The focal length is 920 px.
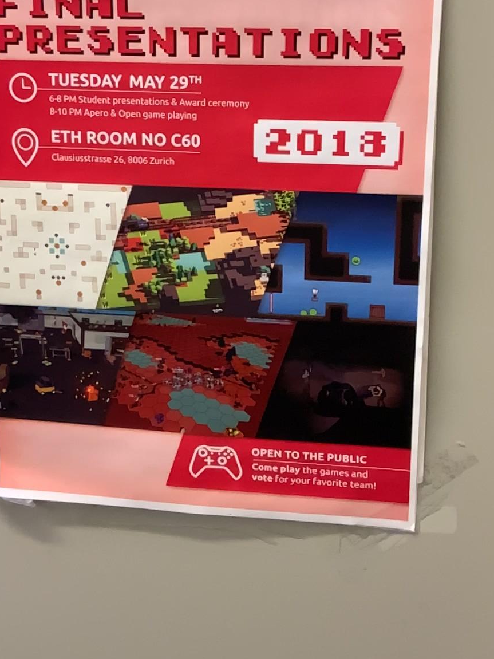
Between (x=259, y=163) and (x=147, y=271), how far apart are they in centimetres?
10

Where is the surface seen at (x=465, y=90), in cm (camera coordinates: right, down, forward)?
(13, -14, 54)

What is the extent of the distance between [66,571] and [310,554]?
0.60 feet

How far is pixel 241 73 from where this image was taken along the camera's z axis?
550 millimetres

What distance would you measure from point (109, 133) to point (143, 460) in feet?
0.73

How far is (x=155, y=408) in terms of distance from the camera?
2.06 ft

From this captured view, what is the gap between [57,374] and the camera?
2.09 feet

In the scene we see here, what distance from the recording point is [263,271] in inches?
22.9

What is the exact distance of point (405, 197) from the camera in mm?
556

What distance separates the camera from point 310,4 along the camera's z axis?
1.74ft

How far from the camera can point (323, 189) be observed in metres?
0.56

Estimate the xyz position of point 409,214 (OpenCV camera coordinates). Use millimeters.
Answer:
(100, -70, 560)

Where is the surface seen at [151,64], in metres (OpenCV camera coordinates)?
(-0.06, -0.16, 0.56)

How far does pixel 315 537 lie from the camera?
64 centimetres

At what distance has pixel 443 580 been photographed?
632 mm

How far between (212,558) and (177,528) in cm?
3
